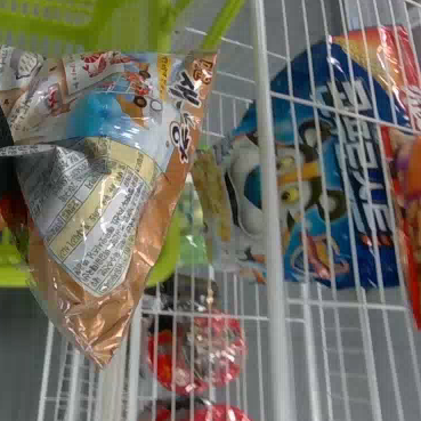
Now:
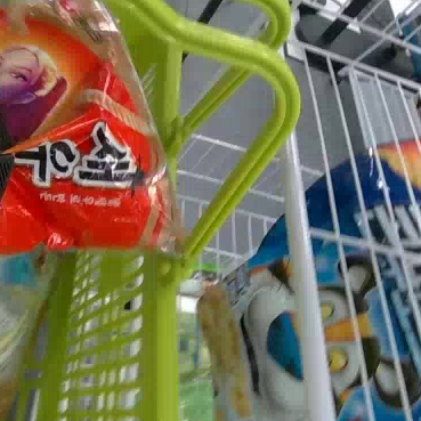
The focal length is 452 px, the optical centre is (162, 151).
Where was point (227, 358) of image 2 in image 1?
[214, 203]
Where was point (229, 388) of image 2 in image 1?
[216, 223]
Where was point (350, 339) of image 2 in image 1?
[303, 179]
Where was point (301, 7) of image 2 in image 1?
out of view
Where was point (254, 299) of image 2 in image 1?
[236, 158]
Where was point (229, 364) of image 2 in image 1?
[216, 207]
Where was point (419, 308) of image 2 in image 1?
[352, 154]
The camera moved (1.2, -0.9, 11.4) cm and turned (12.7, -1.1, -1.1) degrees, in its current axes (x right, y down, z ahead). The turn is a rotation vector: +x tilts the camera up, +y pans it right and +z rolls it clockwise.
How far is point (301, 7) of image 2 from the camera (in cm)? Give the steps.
Match in image 1: out of view, so can't triangulate
Estimated depth: about 226.9 cm
